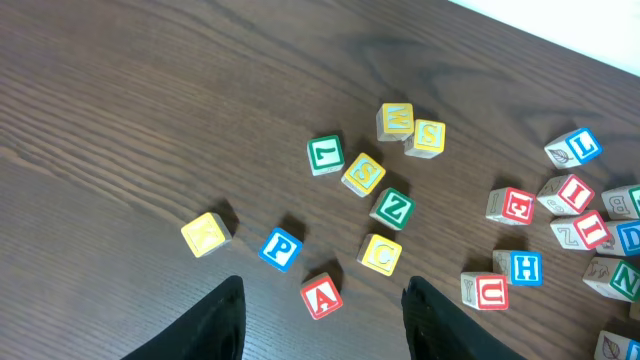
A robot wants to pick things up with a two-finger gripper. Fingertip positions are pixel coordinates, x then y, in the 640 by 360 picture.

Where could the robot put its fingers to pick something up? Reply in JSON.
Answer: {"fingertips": [[187, 250], [235, 218]]}

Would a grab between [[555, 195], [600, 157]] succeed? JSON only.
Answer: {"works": false, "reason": "slips"}

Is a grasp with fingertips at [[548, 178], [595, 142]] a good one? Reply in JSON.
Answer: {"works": false, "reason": "blocked"}

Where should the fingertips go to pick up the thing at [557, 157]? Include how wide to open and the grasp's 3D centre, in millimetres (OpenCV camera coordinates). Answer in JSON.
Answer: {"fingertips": [[550, 121], [581, 181]], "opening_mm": 71, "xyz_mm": [264, -32, 348]}

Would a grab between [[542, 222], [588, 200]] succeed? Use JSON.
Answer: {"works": true}

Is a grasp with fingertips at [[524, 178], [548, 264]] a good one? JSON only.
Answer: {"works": false, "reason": "slips"}

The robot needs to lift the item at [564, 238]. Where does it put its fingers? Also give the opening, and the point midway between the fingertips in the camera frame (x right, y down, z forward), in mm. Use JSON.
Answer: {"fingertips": [[542, 173], [572, 256]], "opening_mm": 90, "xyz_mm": [246, 35, 336]}

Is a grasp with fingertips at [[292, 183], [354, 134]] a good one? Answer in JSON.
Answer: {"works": true}

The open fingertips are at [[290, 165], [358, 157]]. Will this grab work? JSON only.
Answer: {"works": false, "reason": "blocked"}

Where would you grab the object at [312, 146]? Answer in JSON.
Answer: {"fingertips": [[299, 162], [349, 154]]}

